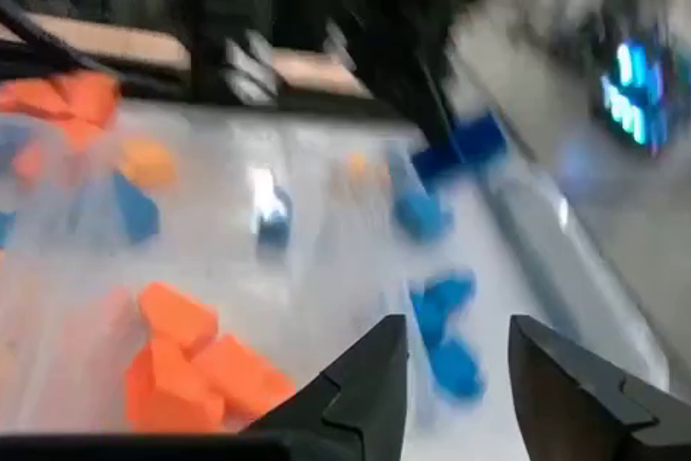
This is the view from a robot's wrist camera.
Prompt: Lateral shift needed to align the end effector with the open-ended orange block at (174, 406)?
Response: 7.1 inches to the left.

Prompt: How far to go forward till I'm level with the open-ended orange block at (174, 406)?
Response: 7.1 inches.

